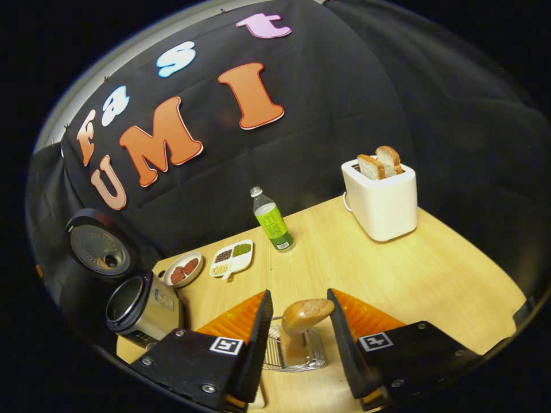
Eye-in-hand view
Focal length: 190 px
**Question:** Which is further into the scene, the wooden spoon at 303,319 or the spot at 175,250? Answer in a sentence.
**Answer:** Of the wooden spoon at 303,319 and the spot at 175,250, the one with the larger depth is the spot at 175,250.

